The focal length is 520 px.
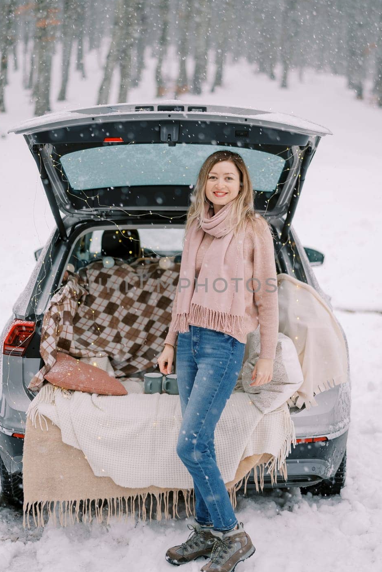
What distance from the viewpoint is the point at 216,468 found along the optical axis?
2.35m

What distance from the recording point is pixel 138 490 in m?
2.56

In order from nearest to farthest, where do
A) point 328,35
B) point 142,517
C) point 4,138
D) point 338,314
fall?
point 142,517
point 338,314
point 4,138
point 328,35

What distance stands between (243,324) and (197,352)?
0.24 metres

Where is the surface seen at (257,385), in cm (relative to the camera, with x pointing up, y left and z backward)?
(-46, -31, -239)

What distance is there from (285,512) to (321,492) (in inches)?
11.8

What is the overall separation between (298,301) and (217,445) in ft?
3.00

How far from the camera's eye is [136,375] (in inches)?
138

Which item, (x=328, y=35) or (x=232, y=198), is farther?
(x=328, y=35)

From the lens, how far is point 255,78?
106 feet

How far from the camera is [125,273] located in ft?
12.9

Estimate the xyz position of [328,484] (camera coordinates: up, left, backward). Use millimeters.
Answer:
(-1150, -792, -3003)

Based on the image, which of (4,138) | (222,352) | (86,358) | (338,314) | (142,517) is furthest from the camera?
(4,138)

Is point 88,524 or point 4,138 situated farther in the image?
point 4,138

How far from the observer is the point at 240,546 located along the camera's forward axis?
7.77ft

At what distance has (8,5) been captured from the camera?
17749 mm

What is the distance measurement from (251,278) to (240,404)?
703 mm

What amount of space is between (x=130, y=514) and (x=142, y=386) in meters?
0.73

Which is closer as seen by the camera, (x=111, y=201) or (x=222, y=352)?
(x=222, y=352)

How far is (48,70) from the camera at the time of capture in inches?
672

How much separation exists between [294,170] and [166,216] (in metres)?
0.90

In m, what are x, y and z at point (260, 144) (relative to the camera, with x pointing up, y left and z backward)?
(0.72, -0.35, -2.62)

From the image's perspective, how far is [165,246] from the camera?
5.80 metres
